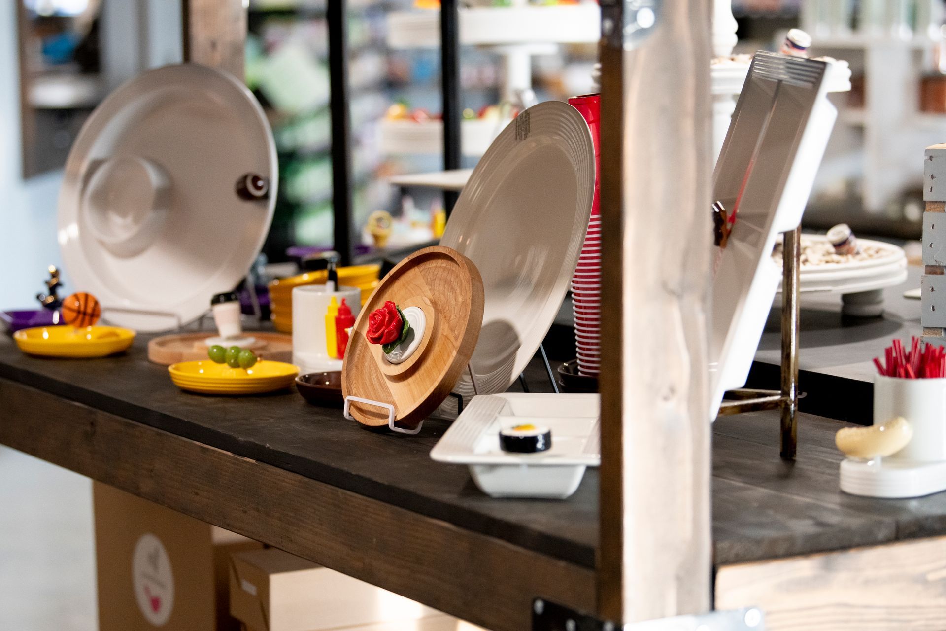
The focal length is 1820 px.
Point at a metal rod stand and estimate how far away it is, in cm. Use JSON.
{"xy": [787, 358], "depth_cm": 176.5}
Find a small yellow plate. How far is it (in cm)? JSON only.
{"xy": [232, 376], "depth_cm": 206.0}
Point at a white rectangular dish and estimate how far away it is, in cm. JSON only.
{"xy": [763, 199], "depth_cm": 169.3}
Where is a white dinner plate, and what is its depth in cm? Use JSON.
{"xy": [522, 234], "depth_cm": 198.7}
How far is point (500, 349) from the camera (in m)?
1.925
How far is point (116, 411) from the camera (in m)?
2.076
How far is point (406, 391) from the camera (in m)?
1.840
